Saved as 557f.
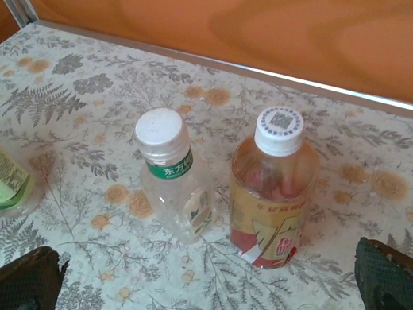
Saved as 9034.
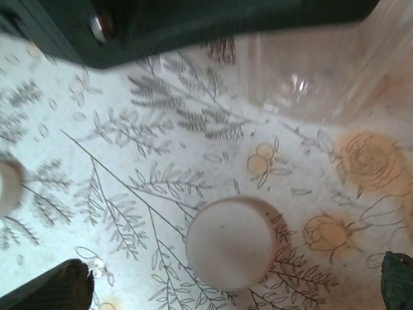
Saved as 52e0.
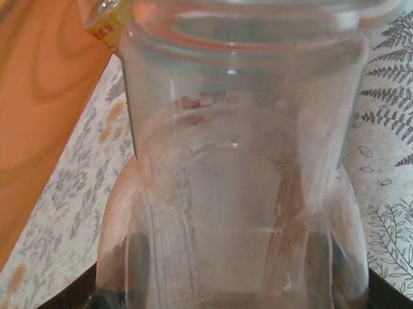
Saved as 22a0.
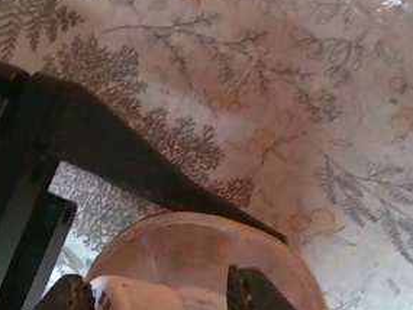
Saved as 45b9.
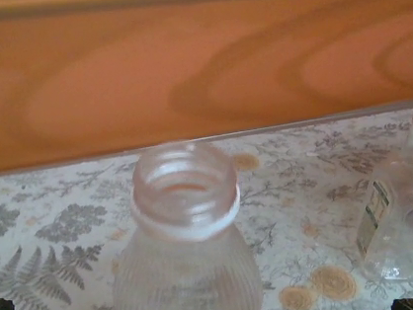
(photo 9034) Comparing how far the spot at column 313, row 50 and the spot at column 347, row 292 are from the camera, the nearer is the spot at column 347, row 292.
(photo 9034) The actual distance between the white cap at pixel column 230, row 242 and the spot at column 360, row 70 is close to ten centimetres.
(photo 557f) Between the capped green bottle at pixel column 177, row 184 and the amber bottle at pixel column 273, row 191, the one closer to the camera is the amber bottle.
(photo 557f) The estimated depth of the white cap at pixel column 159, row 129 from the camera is twenty-three centimetres.
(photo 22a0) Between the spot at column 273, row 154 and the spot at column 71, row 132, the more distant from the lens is the spot at column 273, row 154.
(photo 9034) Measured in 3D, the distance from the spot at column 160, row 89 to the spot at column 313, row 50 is eight centimetres.
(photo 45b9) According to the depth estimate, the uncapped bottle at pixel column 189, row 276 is fourteen centimetres from the camera.
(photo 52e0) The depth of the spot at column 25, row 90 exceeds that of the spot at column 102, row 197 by seventeen centimetres.
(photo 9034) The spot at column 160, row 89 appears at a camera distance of seventeen centimetres.
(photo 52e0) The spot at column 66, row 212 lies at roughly forty-four centimetres from the camera.
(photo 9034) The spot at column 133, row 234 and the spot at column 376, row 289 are eleven centimetres apart.
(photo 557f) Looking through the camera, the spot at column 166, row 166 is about twenty-four centimetres away.
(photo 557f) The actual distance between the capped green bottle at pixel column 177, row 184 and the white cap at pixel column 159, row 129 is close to six centimetres.
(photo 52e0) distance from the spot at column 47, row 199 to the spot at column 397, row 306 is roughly fifty-two centimetres
